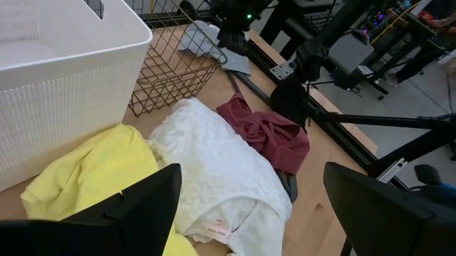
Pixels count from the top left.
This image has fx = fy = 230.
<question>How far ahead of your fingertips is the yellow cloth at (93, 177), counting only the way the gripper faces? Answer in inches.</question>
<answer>Roughly 6.4in.</answer>
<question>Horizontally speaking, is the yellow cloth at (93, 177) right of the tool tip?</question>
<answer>no</answer>
